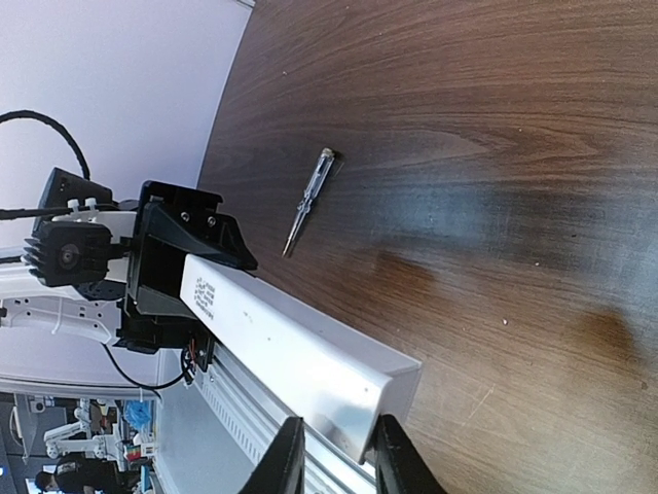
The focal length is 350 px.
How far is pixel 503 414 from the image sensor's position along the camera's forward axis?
0.191m

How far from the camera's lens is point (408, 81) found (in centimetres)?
29.6

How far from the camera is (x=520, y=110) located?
0.212m

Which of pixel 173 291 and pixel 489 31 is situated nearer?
pixel 173 291

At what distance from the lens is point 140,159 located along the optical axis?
654 mm

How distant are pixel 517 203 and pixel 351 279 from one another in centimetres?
16.2

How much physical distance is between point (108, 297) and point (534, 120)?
0.421 meters

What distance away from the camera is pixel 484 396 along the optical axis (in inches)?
8.01

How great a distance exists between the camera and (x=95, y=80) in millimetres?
557

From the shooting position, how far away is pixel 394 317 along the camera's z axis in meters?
0.273

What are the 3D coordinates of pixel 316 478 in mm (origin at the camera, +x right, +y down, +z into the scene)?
(-18, 240, 305)

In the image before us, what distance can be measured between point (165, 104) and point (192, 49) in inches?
5.89

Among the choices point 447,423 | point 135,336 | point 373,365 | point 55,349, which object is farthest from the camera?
point 55,349

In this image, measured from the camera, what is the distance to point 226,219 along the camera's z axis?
0.239 metres

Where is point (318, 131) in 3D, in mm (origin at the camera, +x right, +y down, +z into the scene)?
(-18, -132, 392)

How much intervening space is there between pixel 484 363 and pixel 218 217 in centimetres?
20.8

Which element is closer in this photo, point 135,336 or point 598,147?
point 598,147
